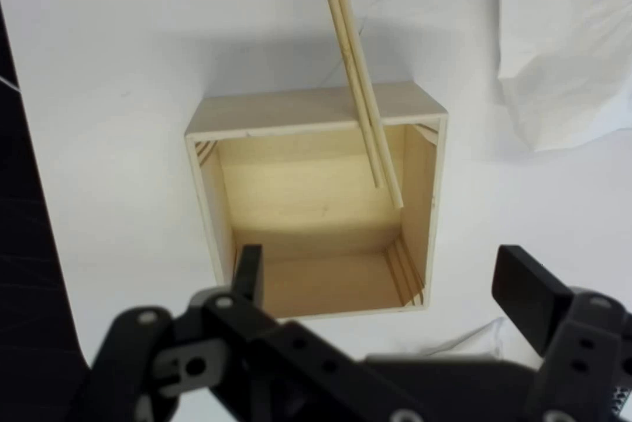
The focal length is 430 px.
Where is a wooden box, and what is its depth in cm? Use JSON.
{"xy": [289, 195], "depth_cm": 28.7}
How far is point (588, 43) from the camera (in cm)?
23.0
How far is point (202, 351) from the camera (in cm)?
11.3
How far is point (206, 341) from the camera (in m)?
0.112
